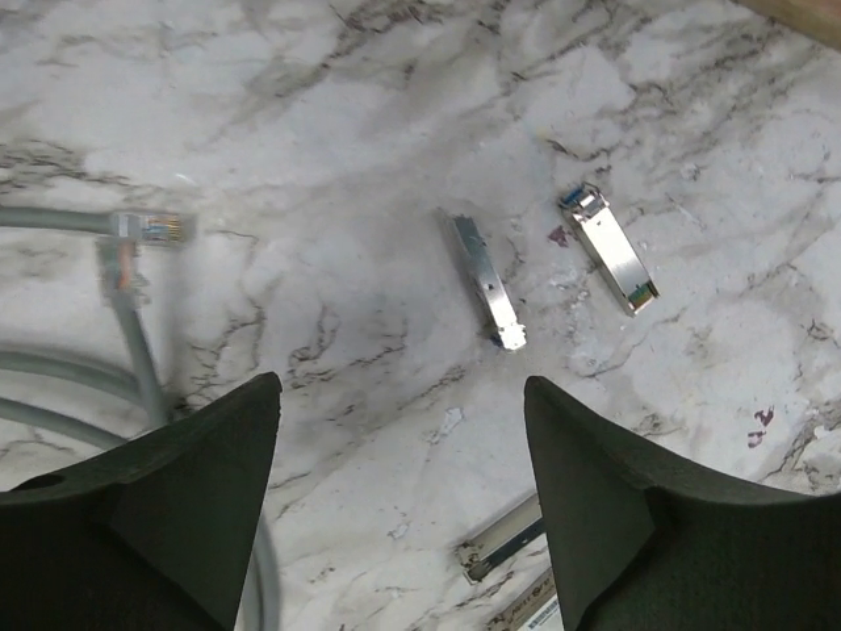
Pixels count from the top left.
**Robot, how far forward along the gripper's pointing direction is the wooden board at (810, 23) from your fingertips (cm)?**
13.6 centimeters or so.

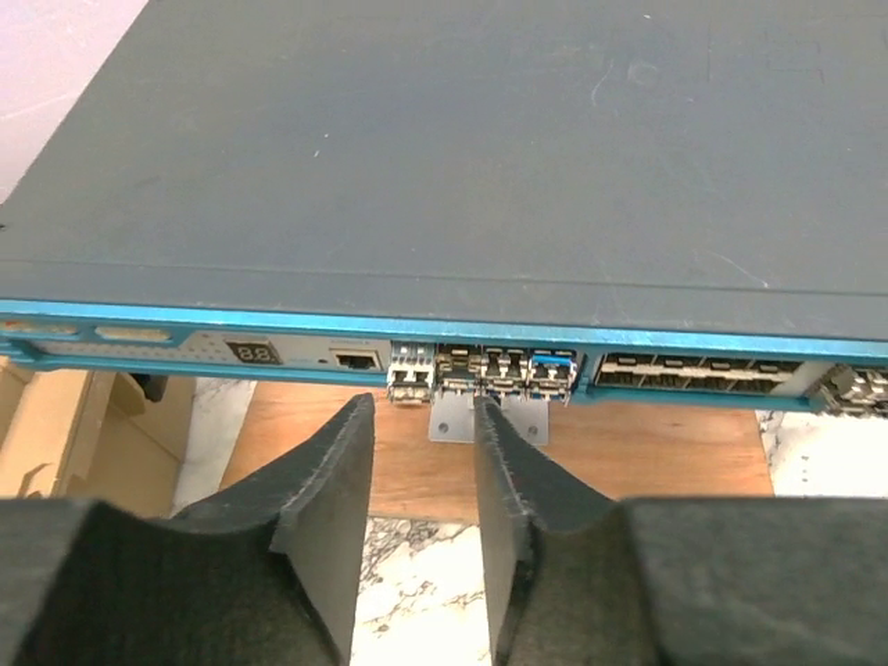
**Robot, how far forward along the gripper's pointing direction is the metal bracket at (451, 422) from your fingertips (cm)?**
16.3 centimeters or so.

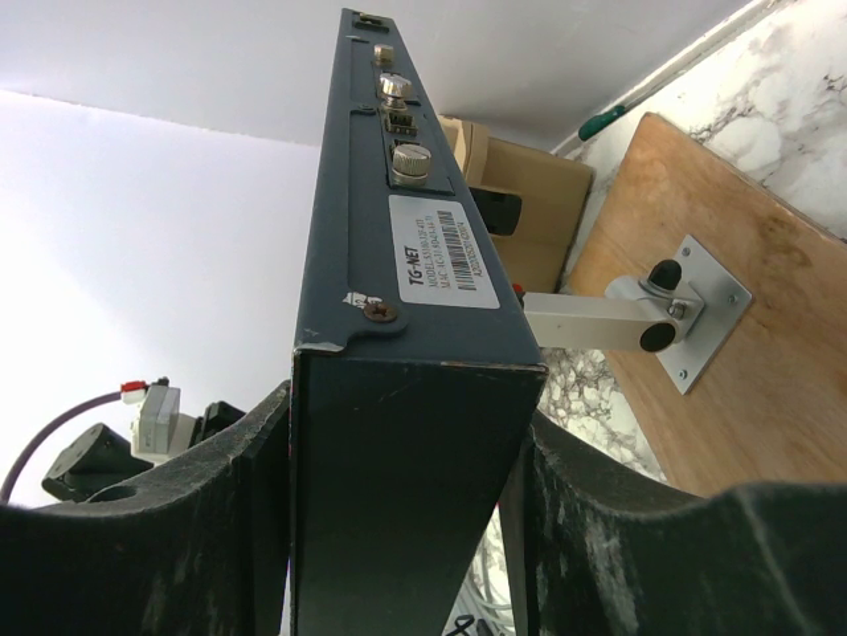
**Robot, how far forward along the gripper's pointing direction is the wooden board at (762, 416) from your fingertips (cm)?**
9.3 centimeters or so.

